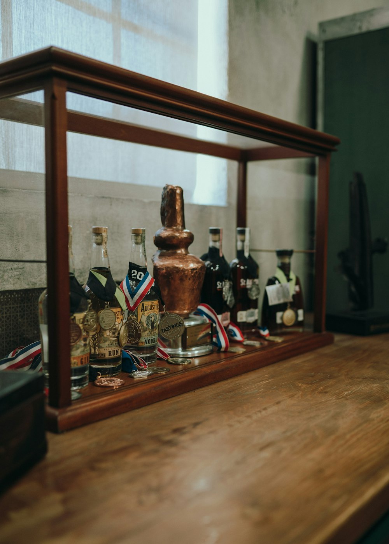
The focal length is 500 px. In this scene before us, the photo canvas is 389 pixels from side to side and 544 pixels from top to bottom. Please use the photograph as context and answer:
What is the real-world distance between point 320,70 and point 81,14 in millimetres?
1204

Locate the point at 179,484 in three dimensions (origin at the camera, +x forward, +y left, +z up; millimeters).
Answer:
(612, 18, -259)

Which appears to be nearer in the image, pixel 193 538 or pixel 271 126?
pixel 193 538

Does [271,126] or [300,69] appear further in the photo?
[300,69]

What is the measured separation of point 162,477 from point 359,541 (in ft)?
0.84

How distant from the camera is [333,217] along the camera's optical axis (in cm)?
210

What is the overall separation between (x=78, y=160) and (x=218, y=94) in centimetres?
64

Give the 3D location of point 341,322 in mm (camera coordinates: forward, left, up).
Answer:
(1628, -477, -164)

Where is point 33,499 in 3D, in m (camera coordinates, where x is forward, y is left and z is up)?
(0.57, 0.18, -0.26)

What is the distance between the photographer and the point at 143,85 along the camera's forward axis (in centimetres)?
86

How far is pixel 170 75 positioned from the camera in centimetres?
150

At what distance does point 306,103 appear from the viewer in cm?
213

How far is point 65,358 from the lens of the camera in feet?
2.52

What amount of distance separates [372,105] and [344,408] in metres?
1.47

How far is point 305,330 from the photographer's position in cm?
147

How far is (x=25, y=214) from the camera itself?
106cm

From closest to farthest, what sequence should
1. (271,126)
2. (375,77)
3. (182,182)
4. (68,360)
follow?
(68,360) → (271,126) → (182,182) → (375,77)

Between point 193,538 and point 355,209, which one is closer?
point 193,538

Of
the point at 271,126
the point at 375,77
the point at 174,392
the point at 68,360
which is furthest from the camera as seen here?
the point at 375,77

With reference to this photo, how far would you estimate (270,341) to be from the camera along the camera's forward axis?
1298mm

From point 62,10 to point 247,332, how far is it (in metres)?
0.91

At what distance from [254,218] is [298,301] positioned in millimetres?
372

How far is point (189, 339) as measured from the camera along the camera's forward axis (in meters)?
1.12
